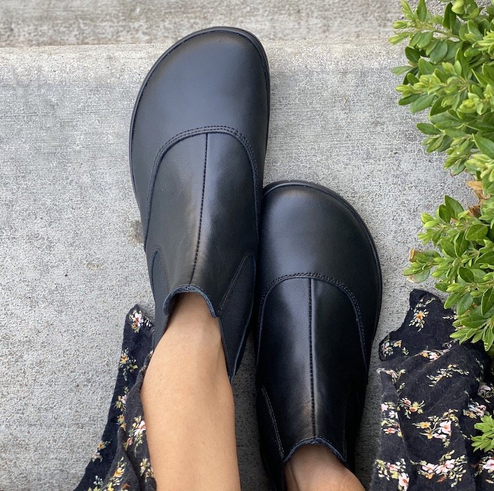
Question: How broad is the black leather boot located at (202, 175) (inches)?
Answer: ~3.7 inches.

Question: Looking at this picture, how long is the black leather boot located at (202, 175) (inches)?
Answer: ~9.8 inches.

